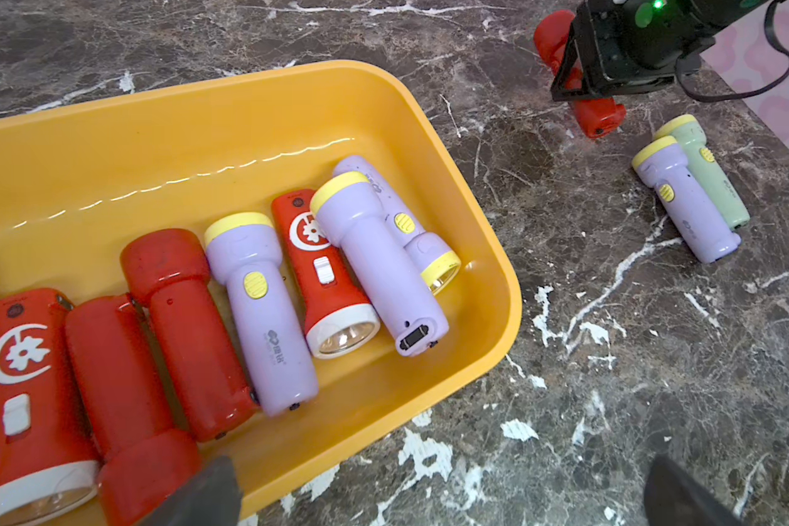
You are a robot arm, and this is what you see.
How far in front of the end effector tip, along its axis, is the yellow tray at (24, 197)? Measure in centimetres. Number only. -> 19.7
Is the lilac flashlight at (346, 207) leftwards compared to the claw? Write 1 for yes and 0 for no. -> 1
How far do the fingertips need to slide left or right to match up with the yellow tray? Measure in centimetres. Number only. Count right as positive. -> -27.4
Which side of the fingers is the red flashlight at (166, 270) on, and how far over? Measure in centimetres. Number only. Positive means right. -> -16.4
